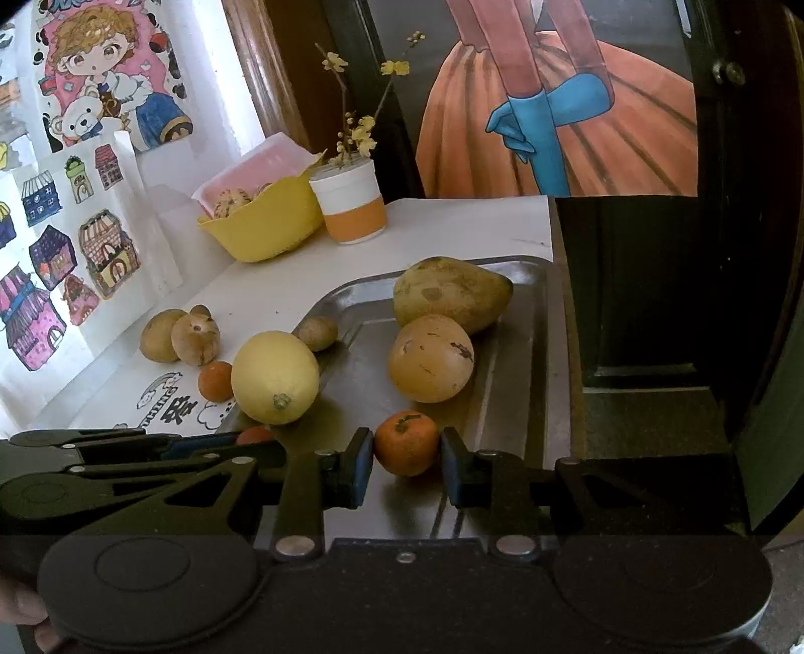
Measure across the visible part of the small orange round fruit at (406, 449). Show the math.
Actual size ≈ 2.6 cm
Edges: (406, 410), (406, 476)
Size in the image = 476 - 410 = 66 px
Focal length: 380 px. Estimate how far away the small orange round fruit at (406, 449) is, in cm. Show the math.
Distance = focal length * actual size / size in the image = 380 * 2.6 / 66 = 15.0 cm
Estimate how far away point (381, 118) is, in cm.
67.7
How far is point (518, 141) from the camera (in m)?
0.630
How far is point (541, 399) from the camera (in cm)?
17.4
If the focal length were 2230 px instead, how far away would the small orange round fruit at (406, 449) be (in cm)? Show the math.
Distance = focal length * actual size / size in the image = 2230 * 2.6 / 66 = 87.8 cm
